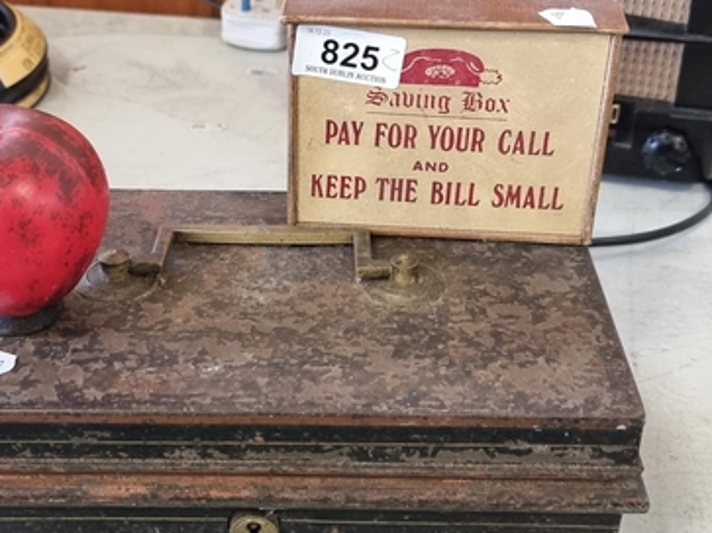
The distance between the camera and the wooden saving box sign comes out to 74 centimetres.
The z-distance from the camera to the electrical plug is 111 centimetres.
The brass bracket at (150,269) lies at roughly 74 centimetres from the camera.
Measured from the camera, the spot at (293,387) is 68 centimetres away.
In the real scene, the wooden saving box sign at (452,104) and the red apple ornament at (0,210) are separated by 19 centimetres, point to point.
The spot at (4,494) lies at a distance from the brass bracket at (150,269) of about 11 centimetres.
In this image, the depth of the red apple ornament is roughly 67 centimetres.
